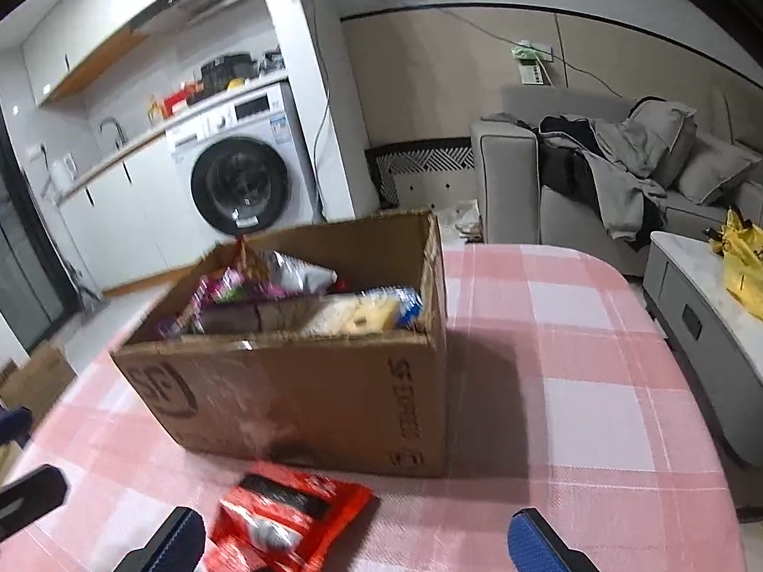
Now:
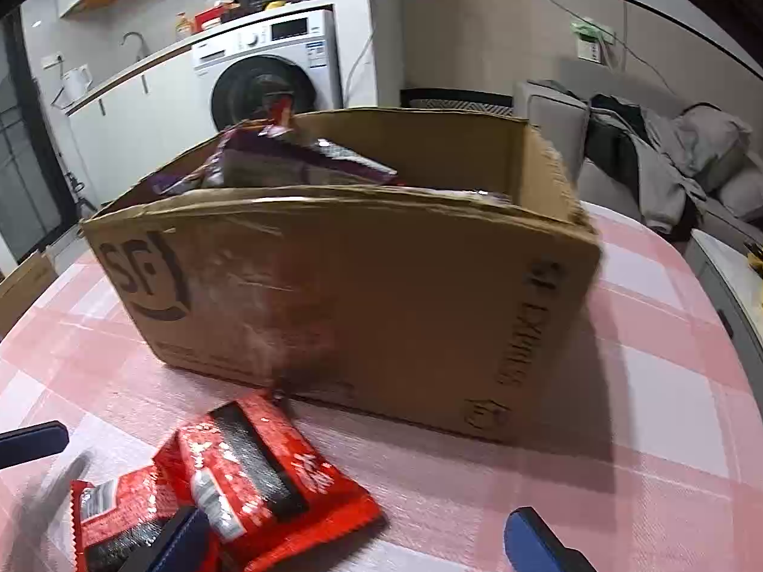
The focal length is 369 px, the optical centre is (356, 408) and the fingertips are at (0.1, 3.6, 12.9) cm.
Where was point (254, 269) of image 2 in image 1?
[233, 385]
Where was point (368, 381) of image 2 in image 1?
[323, 448]
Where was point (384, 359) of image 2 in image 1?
[328, 433]
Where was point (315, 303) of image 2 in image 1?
[276, 402]
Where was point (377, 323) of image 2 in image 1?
[316, 411]
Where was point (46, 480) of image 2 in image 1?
[100, 543]
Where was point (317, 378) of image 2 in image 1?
[291, 450]
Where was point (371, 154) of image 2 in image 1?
[317, 260]
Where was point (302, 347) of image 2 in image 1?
[276, 431]
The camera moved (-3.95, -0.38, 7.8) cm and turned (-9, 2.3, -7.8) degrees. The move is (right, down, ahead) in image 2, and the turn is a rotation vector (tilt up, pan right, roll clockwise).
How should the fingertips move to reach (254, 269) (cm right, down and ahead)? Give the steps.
Same point in image 1: (233, 385)
Lens distortion: too large to triangulate
Depth ≈ 13.5 cm
Right of the camera ≈ -4.1 cm
Down from the camera ≈ -5.5 cm
From the fingertips = (right, down, depth) - fingertips = (-4.1, -5.5, 13.5) - (0.1, 3.6, 12.9) = (-4.2, -9.1, 0.6) cm
Between the fingers? no
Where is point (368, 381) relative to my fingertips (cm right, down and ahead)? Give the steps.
Same point in image 1: (323, 448)
Lens distortion: small
Without the rotation = (323, 448) rotated by (9, -2.3, 7.8) degrees = (307, 384)
Parallax in x = 307 - 368 = -61 px
Pixels from centre = 307 - 356 = -49 px
Depth = (focal length * move right - pixels from centre * move ahead) / parallax = (369 * (-3.95) - (-49) * 7.8) / (-61) = (-1457.55 - (-382.2)) / (-61) = -1075.35 / (-61) = 17.6 cm
Right of the camera = (x - centre x) * depth / focal length = (368 - 356) * 17.6 / 369 = 0.6 cm
Down from the camera = (y - centre y) * depth / focal length = (381 - 408) * 17.6 / 369 = -1.3 cm
From the fingertips = (right, down, depth) - fingertips = (0.6, -1.3, 17.6) - (0.1, 3.6, 12.9) = (0.5, -4.9, 4.7) cm
Between the fingers? no
